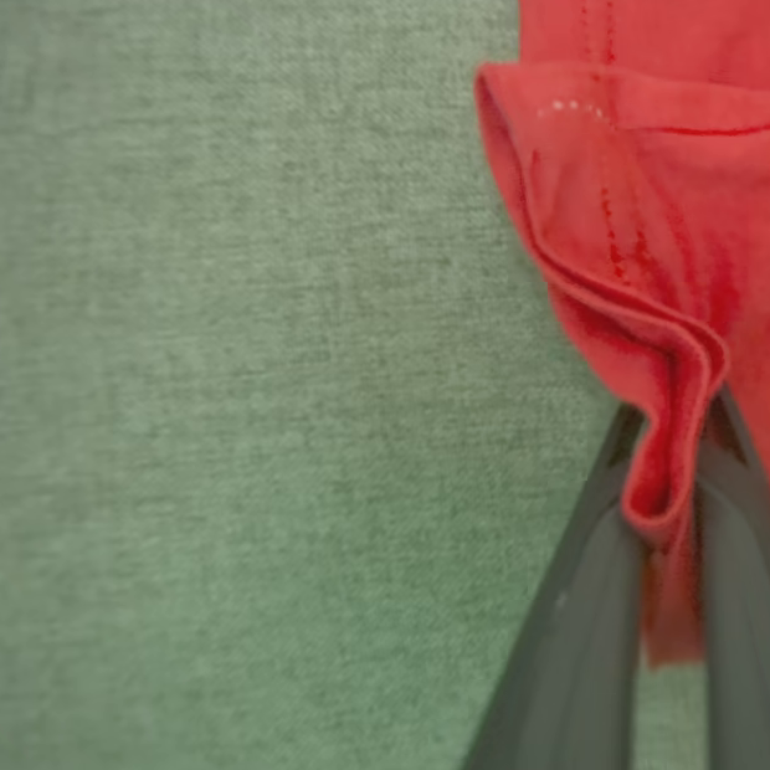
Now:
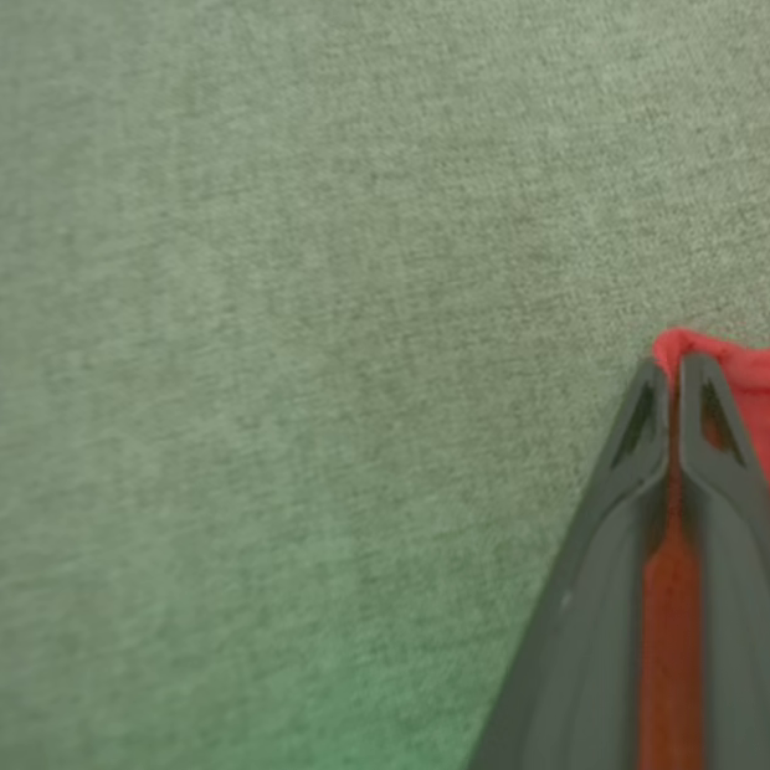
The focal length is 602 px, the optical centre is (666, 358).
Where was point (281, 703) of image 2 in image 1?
out of view
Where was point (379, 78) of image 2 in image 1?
out of view
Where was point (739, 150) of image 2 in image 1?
out of view
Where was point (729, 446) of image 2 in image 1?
on the gripper
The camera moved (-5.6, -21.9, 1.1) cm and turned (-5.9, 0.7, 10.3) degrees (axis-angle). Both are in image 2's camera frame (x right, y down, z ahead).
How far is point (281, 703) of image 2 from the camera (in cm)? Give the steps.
Match in image 1: out of view, so can't triangulate
Depth ≈ 8.6 cm
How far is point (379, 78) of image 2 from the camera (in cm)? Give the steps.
Match in image 1: out of view, so can't triangulate
Depth ≈ 10.5 cm
